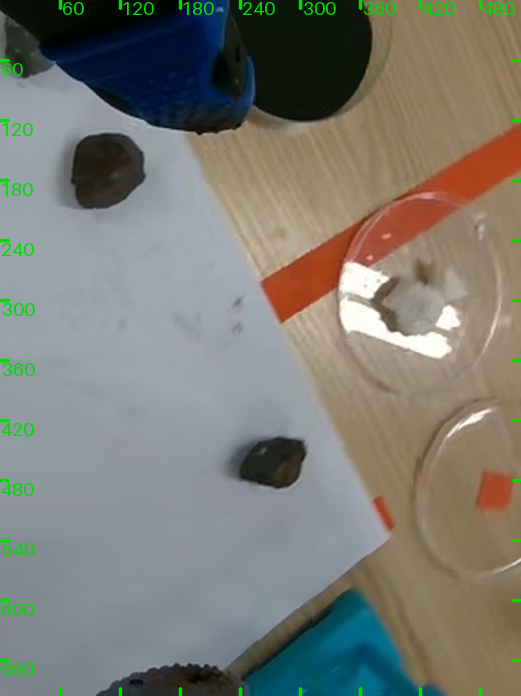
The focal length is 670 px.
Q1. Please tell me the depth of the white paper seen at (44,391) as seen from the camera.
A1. 9.7 inches.

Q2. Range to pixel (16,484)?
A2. 9.6 inches.

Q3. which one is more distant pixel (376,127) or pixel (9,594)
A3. Pixel (376,127).

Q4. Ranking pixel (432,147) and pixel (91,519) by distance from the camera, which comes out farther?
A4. Pixel (432,147).

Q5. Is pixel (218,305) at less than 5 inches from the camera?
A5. No.

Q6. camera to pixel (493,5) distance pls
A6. 12.3 inches.

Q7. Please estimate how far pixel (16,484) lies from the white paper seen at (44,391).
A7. 1.4 inches.

